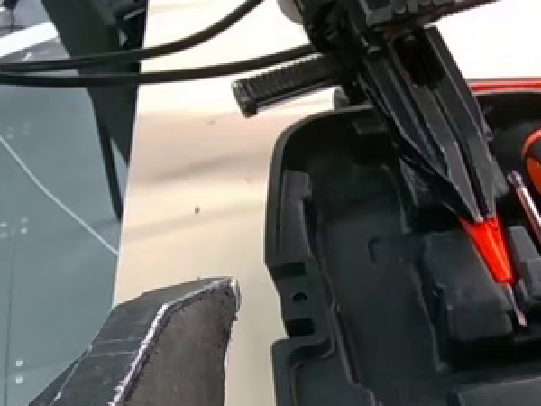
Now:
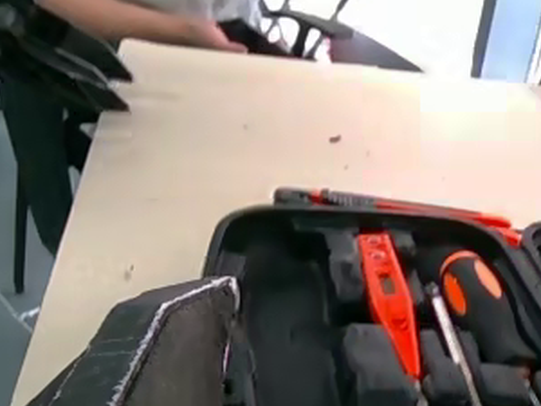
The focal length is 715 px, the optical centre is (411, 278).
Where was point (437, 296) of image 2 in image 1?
[521, 185]
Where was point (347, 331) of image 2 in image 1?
[427, 241]
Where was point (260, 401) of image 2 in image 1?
[346, 332]
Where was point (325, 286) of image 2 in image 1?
[399, 190]
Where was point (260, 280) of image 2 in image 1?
[329, 194]
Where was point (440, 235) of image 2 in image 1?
[517, 112]
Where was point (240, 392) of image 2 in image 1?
[322, 329]
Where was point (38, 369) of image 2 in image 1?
hidden
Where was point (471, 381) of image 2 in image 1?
out of view
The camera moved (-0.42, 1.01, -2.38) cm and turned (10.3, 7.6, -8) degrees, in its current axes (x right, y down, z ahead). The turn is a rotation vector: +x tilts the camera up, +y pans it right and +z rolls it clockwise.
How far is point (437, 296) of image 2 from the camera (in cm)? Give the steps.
Same point in image 1: (521, 185)
Lens distortion: small
With the camera's turn undone = (521, 185) rotated by (-10.3, -7.6, 8) degrees = (428, 324)
Parallax in y = 324 - 296 = 28 px
Pixels from centre = 324 - 278 = 46 px
Depth = (focal length * move down - pixels from centre * move ahead) / parallax = (715 * 1.01 - 46 * (-2.38)) / 28 = (722.15 - (-109.48)) / 28 = 831.63 / 28 = 29.7 cm
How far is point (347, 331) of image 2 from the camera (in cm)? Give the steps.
Same point in image 1: (427, 241)
Lens distortion: small
With the camera's turn undone = (427, 241) rotated by (-10.3, -7.6, 8) degrees = (328, 366)
Parallax in y = 366 - 331 = 35 px
Pixels from centre = 366 - 278 = 88 px
Depth = (focal length * move down - pixels from centre * move ahead) / parallax = (715 * 1.01 - 88 * (-2.38)) / 35 = (722.15 - (-209.44)) / 35 = 931.59 / 35 = 26.6 cm
